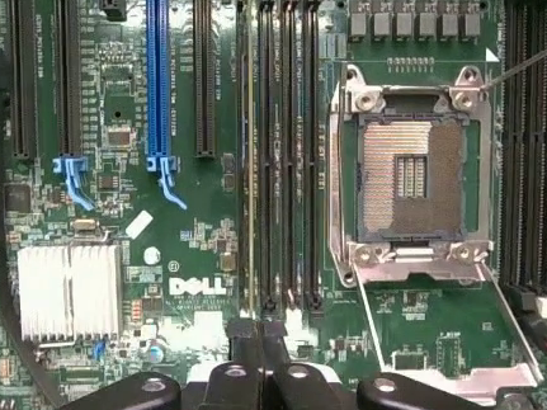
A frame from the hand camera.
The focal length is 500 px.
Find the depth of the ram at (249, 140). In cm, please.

22.7

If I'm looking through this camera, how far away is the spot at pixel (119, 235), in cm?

22.7

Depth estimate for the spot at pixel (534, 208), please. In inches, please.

9.6

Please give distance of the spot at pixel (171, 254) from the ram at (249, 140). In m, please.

0.064

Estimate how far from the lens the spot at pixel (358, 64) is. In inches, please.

9.1

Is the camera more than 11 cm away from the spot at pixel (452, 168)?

yep

